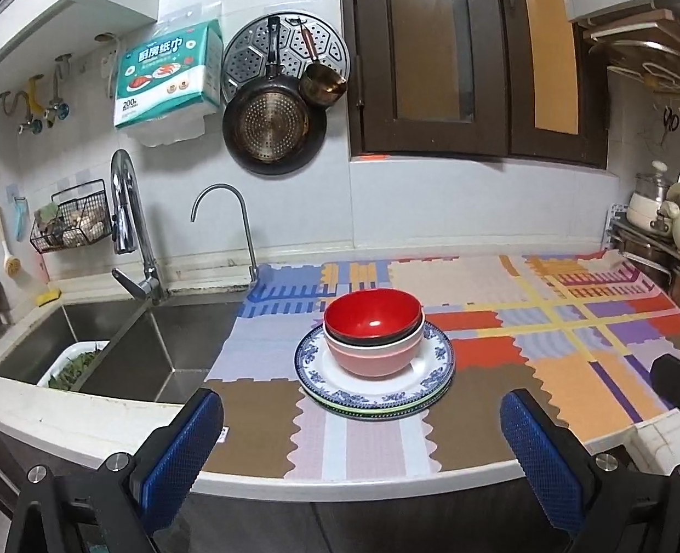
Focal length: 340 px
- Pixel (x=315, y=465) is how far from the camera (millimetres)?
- approx. 312 millimetres
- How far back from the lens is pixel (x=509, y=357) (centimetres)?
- approx. 44 centimetres
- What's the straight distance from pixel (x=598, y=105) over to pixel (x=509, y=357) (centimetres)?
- approx. 81 centimetres
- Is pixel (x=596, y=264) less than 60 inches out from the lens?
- yep
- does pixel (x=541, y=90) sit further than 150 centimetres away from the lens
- nope
